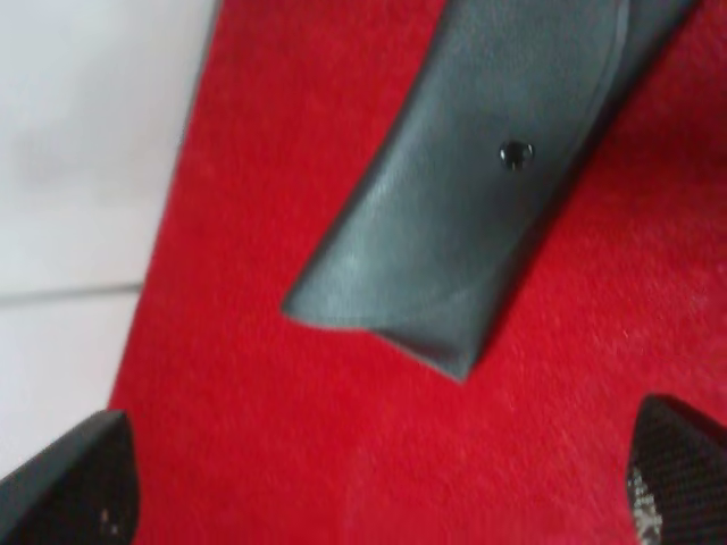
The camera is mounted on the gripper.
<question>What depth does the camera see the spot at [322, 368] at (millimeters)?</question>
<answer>Looks like 264 millimeters.</answer>
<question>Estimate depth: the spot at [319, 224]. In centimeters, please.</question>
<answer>About 26.3 centimeters.</answer>
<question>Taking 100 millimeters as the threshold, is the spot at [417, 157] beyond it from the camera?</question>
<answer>yes</answer>
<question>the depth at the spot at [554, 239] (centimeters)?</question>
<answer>I'd estimate 22.0 centimeters.</answer>
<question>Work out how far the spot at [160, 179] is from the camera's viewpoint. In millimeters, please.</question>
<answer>Looks like 314 millimeters.</answer>
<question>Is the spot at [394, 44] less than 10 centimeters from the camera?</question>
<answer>no</answer>
